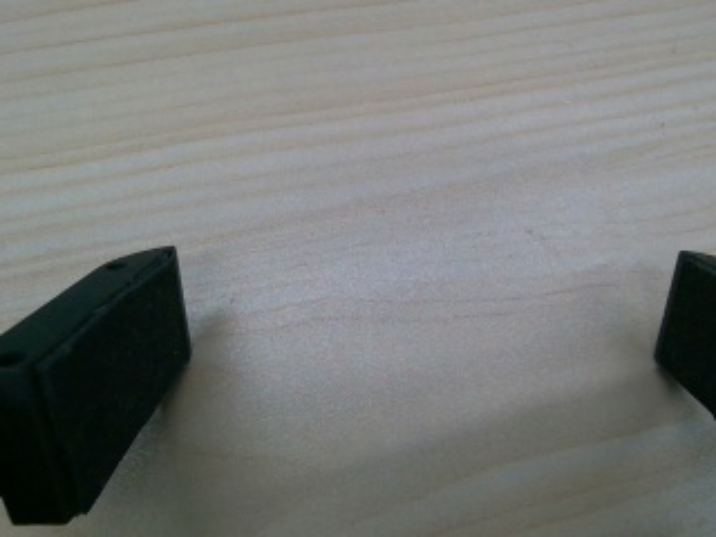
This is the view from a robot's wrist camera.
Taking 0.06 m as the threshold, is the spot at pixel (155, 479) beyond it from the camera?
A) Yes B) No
A
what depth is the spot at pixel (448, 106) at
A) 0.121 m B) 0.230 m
A
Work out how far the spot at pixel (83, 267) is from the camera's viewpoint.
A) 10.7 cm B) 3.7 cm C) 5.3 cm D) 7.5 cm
A
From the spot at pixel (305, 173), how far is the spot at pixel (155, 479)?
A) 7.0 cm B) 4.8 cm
A
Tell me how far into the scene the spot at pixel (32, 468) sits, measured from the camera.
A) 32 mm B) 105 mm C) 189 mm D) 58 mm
D
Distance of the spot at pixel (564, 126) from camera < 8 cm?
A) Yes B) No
B
